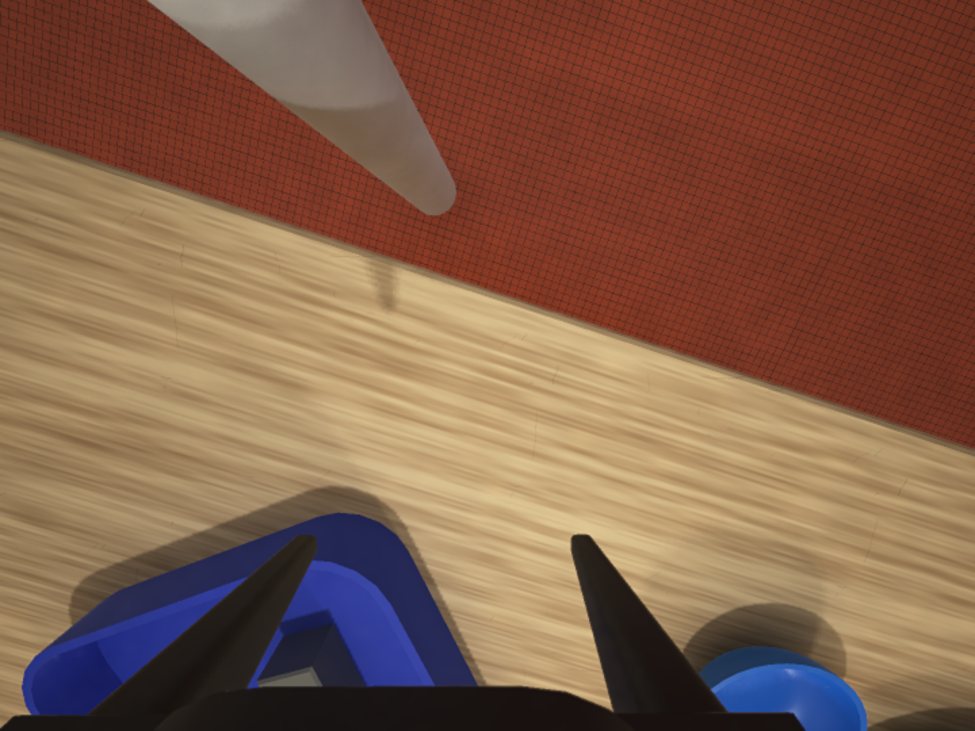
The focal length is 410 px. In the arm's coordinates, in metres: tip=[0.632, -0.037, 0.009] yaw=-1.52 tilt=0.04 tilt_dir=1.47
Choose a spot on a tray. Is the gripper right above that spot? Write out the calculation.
Tray: pixel (310, 609)
Going straight down, the gripper lands at: (470, 418)
Gap right in the image ≈ -0.083 m
Gap up in the image ≈ -0.106 m
Image right, in the arm's axes = (cos(yaw), sin(yaw)) = (cos(-1.52), sin(-1.52)) = (0.051, -0.999)
Image up, in the arm's axes = (-sin(yaw), cos(yaw)) = (0.999, 0.051)
Move = gap right * image right + gap up * image up = -0.083 * (0.051, -0.999) + (-0.106) * (0.999, 0.051) = (-0.110, 0.078) m
New position = tip + move = (0.632, -0.037) + (-0.110, 0.078) = (0.522, 0.041) m
Distance to move = sqrt((-0.110)^2 + 0.078^2) = 0.135 m
Lined up (within 0.02 m)? 0.135 >= 0.02, so no
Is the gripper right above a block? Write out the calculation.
Block: pixel (310, 661)
Going straight down, the gripper lands at: (470, 418)
Gap right in the image ≈ -0.074 m
Gap up in the image ≈ -0.113 m
Image right, in the arm's axes = (cos(yaw), sin(yaw)) = (cos(-1.52), sin(-1.52)) = (0.051, -0.999)
Image up, in the arm's axes = (-sin(yaw), cos(yaw)) = (0.999, 0.051)
Move = gap right * image right + gap up * image up = -0.074 * (0.051, -0.999) + (-0.113) * (0.999, 0.051) = (-0.117, 0.068) m
New position = tip + move = (0.632, -0.037) + (-0.117, 0.068) = (0.515, 0.031) m
Distance to move = sqrt((-0.117)^2 + 0.068^2) = 0.135 m
Lined up (within 0.02 m)? 0.135 >= 0.02, so no
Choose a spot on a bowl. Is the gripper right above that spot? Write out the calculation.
Bowl: pixel (784, 688)
Going straight down, the gripper lands at: (470, 418)
Gap right in the image ≈ 0.164 m
Gap up in the image ≈ -0.145 m
Image right, in the arm's axes = (cos(yaw), sin(yaw)) = (cos(-1.52), sin(-1.52)) = (0.051, -0.999)
Image up, in the arm's axes = (-sin(yaw), cos(yaw)) = (0.999, 0.051)
Move = gap right * image right + gap up * image up = 0.164 * (0.051, -0.999) + (-0.145) * (0.999, 0.051) = (-0.136, -0.171) m
New position = tip + move = (0.632, -0.037) + (-0.136, -0.171) = (0.496, -0.208) m
Distance to move = sqrt((-0.136)^2 + (-0.171)^2) = 0.218 m
Lined up (within 0.02 m)? 0.218 >= 0.02, so no
